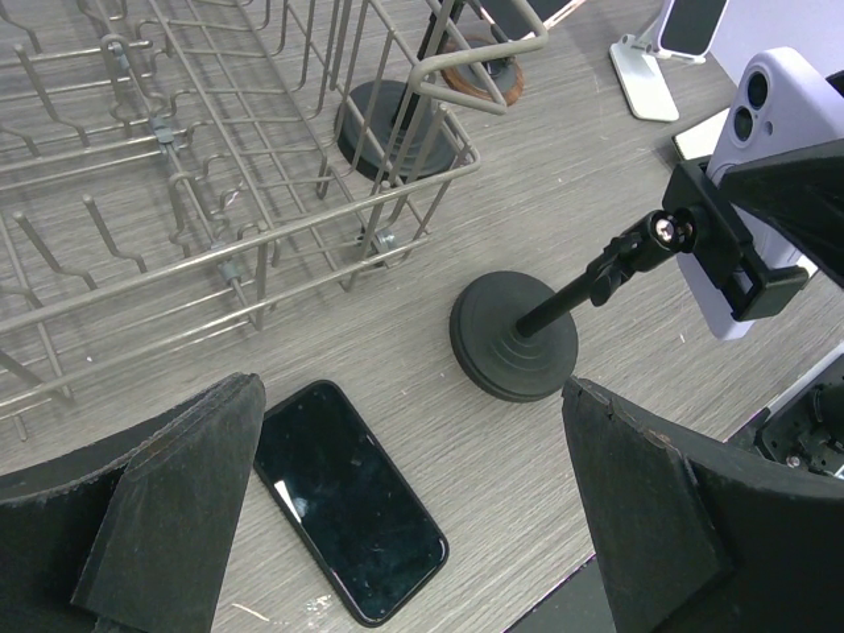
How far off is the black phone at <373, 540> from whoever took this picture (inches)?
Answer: 13.0
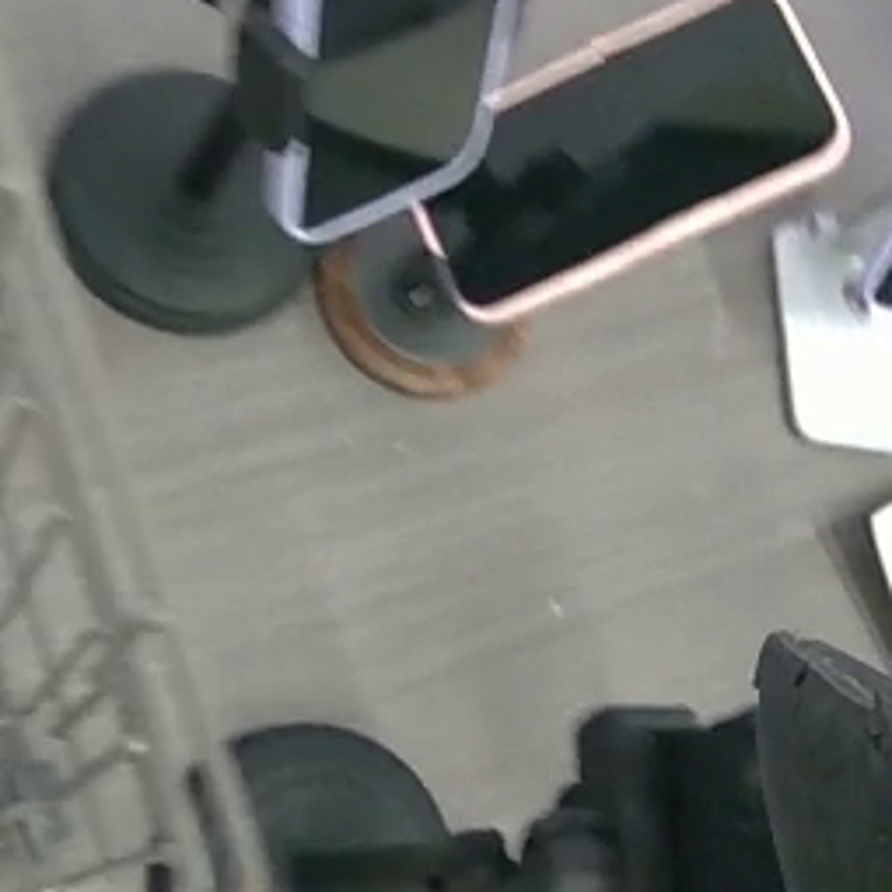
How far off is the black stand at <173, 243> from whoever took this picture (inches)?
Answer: 20.7
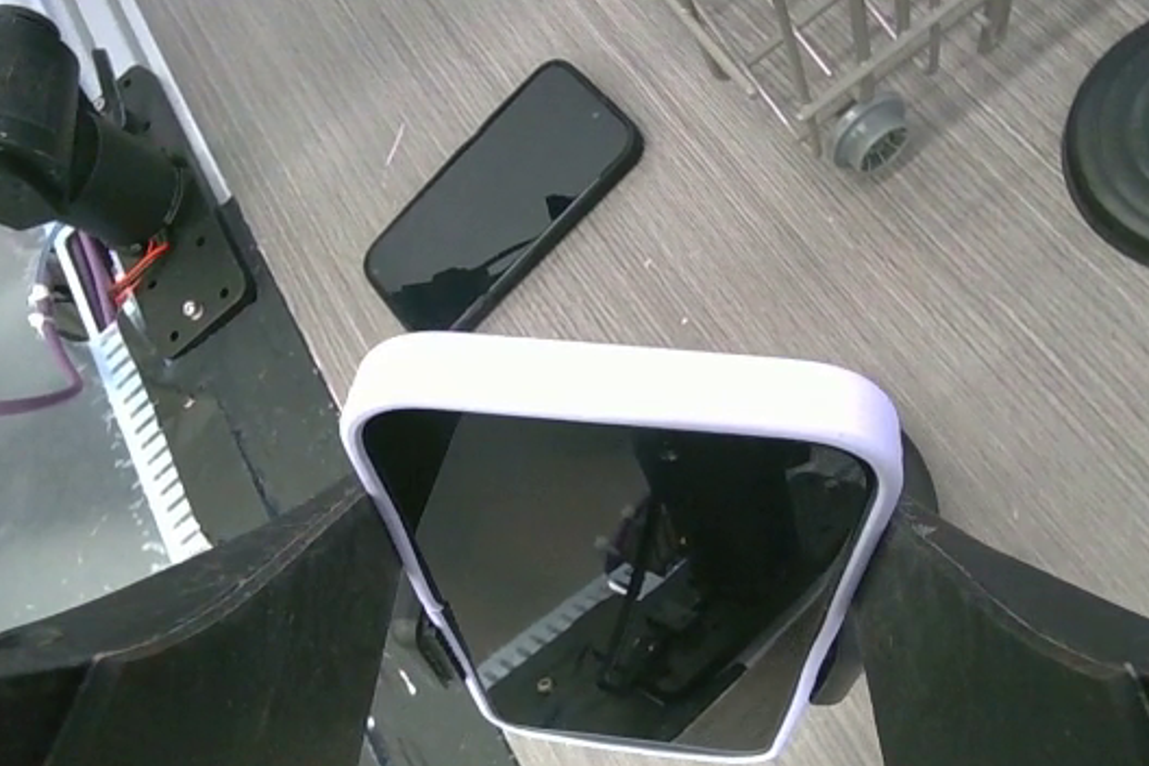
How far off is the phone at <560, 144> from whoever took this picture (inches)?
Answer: 16.3
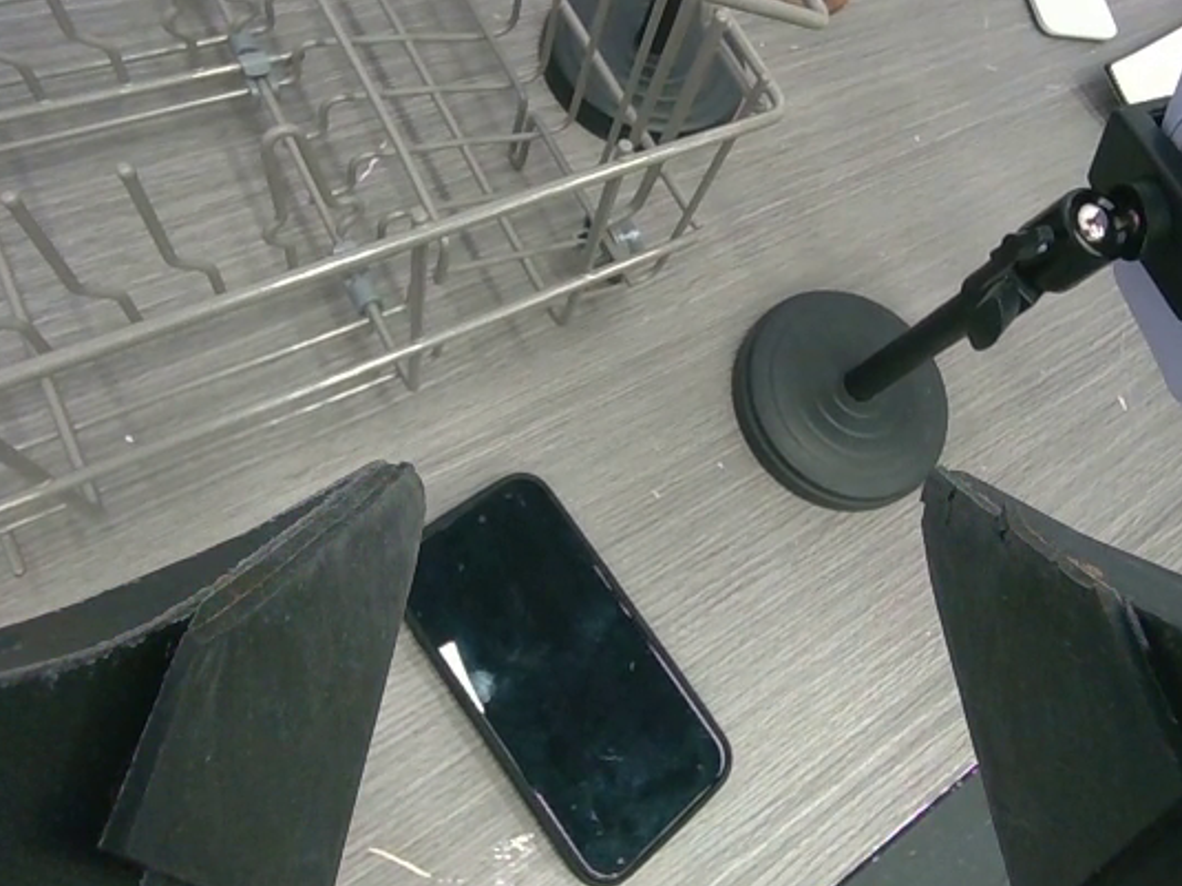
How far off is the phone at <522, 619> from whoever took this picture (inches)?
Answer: 13.3
